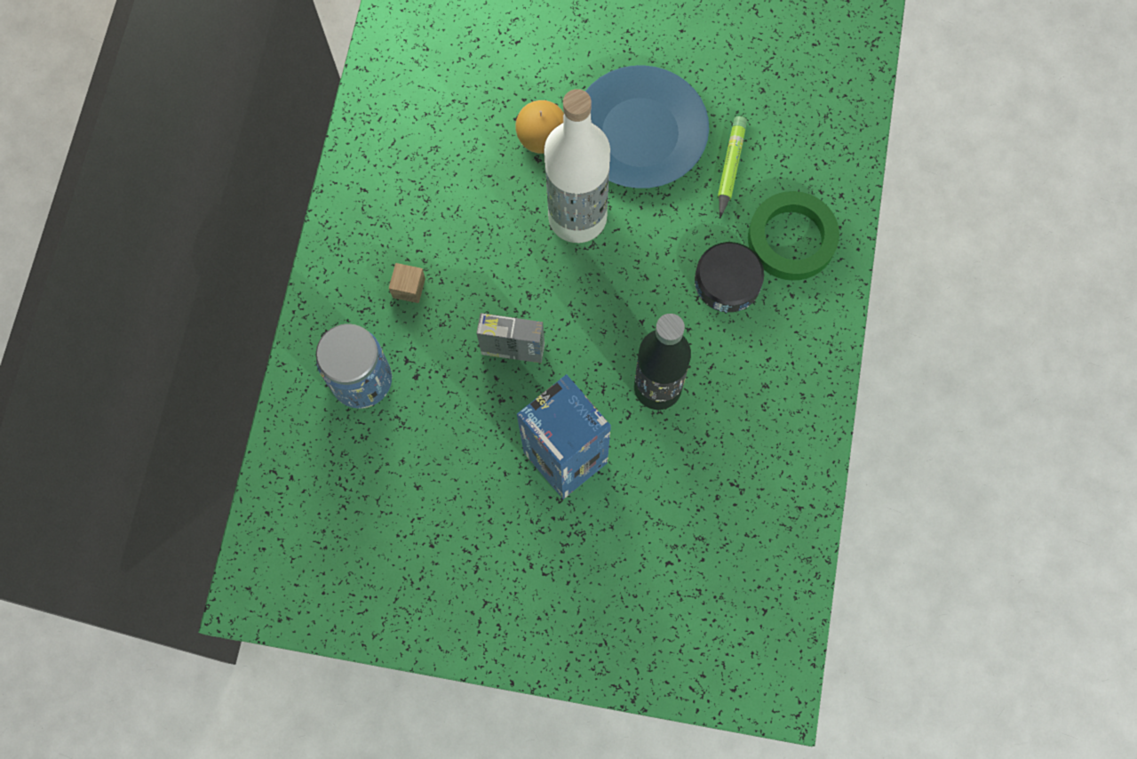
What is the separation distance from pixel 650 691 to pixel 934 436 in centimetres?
109.7

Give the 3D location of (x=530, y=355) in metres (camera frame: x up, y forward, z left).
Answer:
(0.030, 1.592, 0.046)

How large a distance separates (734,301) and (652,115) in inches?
11.45

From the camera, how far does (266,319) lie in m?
2.122

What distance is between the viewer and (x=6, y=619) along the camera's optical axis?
231.6cm

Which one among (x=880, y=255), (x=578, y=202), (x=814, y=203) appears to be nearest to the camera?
(x=578, y=202)

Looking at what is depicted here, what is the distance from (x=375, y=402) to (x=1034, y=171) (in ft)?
5.122

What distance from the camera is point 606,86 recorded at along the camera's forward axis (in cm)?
170.9

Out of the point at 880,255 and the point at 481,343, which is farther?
the point at 880,255

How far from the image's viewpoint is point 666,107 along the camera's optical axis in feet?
5.620

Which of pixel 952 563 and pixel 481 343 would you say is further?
pixel 952 563

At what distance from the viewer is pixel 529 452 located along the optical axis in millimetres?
1535

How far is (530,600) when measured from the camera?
5.035 ft

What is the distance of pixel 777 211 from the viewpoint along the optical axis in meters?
1.661

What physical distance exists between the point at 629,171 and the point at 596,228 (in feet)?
0.322

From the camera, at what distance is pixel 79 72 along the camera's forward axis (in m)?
2.628

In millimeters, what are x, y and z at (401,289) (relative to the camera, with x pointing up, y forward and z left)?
(112, 1611, 209)
